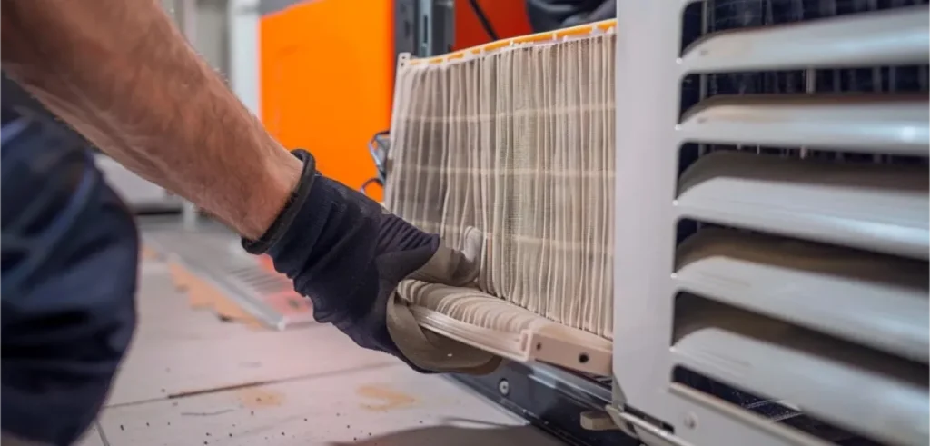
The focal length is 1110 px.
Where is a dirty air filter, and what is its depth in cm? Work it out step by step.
Pixel: (516, 190)
Edge pixels: (497, 42), (536, 358)
Size in pixels = sqrt((536 - 497)^2 + (358 - 42)^2) = 318 px
Real size: about 27.9 cm
Depth = focal length * real size / size in pixels = 1110 * 27.9 / 318 = 97.4 cm
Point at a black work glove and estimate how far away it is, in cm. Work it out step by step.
Pixel: (365, 269)
Edge pixels: (287, 203), (489, 370)
Size in pixels = sqrt((489 - 287)^2 + (370 - 203)^2) = 262 px
Real size: about 22.8 cm
Depth = focal length * real size / size in pixels = 1110 * 22.8 / 262 = 96.6 cm
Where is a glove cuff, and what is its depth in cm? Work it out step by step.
Pixel: (287, 208)
Edge pixels: (257, 254), (315, 160)
Size in pixels = sqrt((315 - 257)^2 + (254 - 160)^2) = 110 px
Real size: about 9.4 cm
Depth = focal length * real size / size in pixels = 1110 * 9.4 / 110 = 94.9 cm
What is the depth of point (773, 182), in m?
0.738
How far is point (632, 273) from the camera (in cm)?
83.7
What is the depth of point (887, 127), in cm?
67.2
